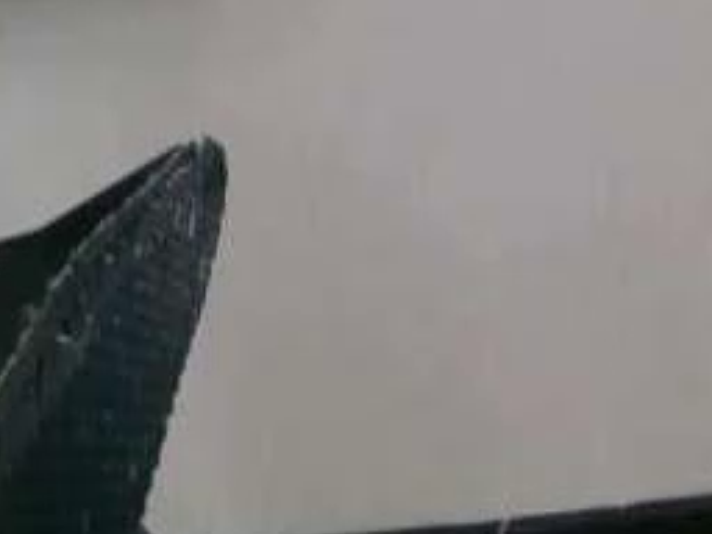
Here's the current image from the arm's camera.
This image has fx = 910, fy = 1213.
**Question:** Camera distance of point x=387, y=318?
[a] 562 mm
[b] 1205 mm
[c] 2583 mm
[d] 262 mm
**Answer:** [a]

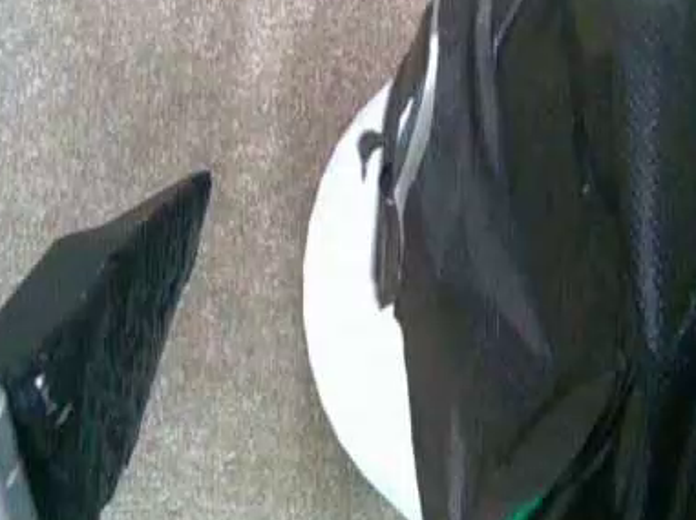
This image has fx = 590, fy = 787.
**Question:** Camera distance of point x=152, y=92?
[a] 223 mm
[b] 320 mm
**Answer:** [b]

